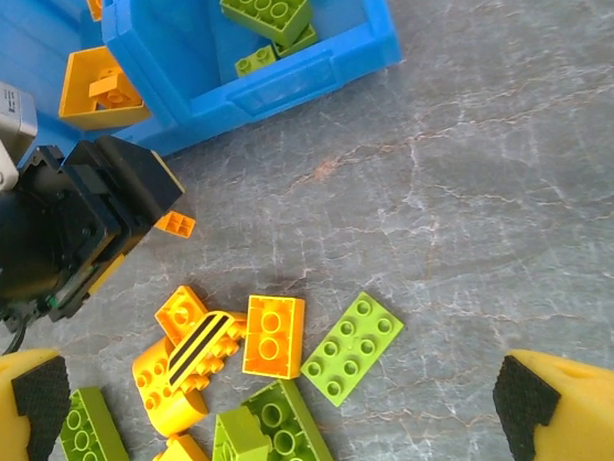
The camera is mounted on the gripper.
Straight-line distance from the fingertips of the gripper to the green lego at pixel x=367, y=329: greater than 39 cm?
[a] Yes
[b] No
b
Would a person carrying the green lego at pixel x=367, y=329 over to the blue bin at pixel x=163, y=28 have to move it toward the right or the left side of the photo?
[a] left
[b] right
a
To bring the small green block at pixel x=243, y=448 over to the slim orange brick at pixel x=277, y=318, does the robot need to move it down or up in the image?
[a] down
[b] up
b
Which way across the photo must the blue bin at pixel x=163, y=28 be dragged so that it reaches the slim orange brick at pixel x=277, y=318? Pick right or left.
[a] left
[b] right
b
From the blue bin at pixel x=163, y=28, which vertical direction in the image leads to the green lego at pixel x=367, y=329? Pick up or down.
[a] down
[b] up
a
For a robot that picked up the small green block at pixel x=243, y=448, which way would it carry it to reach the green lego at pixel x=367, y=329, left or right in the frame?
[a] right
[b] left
a
